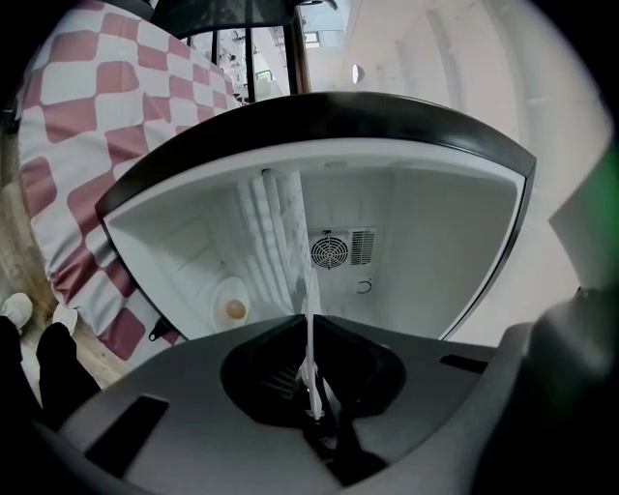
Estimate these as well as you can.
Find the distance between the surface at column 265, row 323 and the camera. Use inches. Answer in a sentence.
From where the picture was taken, the surface at column 265, row 323 is about 3.4 in away.

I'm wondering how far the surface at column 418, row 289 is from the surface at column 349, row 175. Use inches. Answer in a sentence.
distance from the surface at column 349, row 175 to the surface at column 418, row 289 is roughly 8.8 in

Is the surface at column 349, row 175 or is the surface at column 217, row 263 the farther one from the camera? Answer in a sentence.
Comparing the surface at column 349, row 175 with the surface at column 217, row 263, the object at greater depth is the surface at column 217, row 263.

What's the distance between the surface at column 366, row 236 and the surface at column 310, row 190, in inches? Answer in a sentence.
distance from the surface at column 366, row 236 to the surface at column 310, row 190 is roughly 5.7 in

